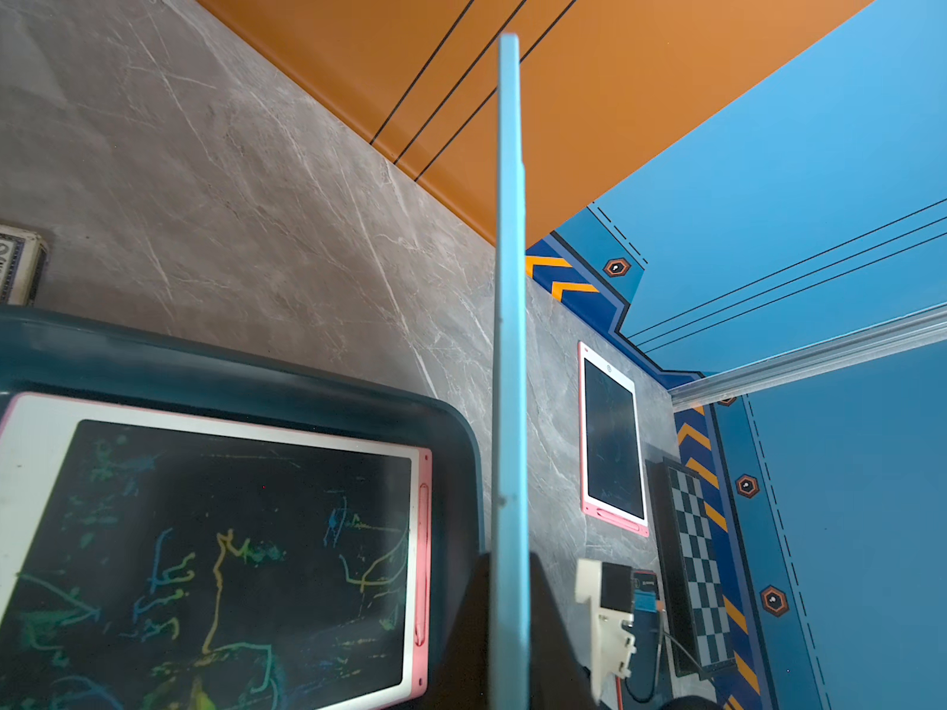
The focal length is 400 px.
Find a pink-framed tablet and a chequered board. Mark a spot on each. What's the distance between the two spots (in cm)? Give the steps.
Pink-framed tablet: pixel (614, 501), depth ≈ 64.8 cm
Chequered board: pixel (701, 570), depth ≈ 71.1 cm
Difference across the image ≈ 22.2 cm
Depth difference = 71.1 − 64.8 = 6.3 cm
Distance = √(difference across the image² + depth difference²) = √(22.2² + 6.3²) = 23.1 cm
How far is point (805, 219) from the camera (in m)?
0.594
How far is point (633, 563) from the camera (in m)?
0.635
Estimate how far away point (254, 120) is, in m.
0.408
